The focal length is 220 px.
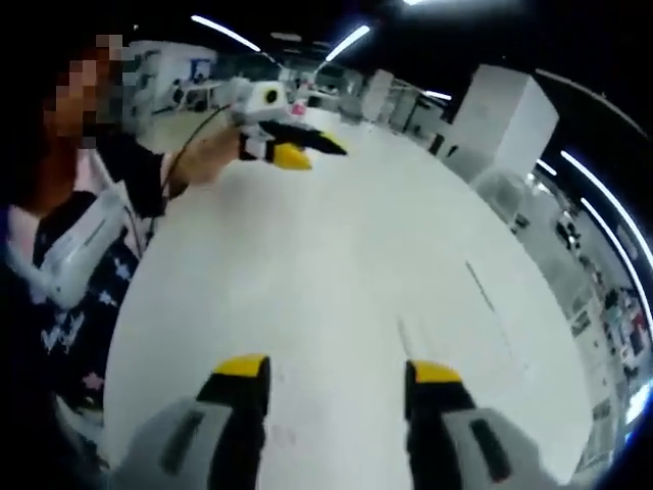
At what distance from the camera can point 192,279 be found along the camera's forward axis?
0.203 meters

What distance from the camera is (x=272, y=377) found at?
16.7 cm

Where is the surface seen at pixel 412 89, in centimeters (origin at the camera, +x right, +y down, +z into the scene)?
(197.6, -421.7, 387.3)

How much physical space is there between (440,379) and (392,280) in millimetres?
223

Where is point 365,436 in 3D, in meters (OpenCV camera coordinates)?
(0.030, 0.166, 0.147)

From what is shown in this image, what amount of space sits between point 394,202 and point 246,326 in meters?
0.413

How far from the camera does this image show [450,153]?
251.0 cm

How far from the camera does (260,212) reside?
31.4 centimetres

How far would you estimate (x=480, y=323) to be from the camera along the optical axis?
29.1 cm

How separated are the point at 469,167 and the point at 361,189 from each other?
2627 millimetres

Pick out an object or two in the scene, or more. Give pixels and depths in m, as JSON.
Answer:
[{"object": "thin strip", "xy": [480, 286], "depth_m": 0.362}]

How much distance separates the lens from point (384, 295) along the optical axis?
0.897 feet

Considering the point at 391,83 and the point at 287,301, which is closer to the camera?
the point at 287,301

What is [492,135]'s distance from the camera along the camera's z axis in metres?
1.784

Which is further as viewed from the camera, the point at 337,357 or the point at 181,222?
the point at 181,222

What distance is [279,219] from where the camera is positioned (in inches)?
12.35

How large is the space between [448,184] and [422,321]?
806 mm

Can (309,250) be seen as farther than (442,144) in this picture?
No
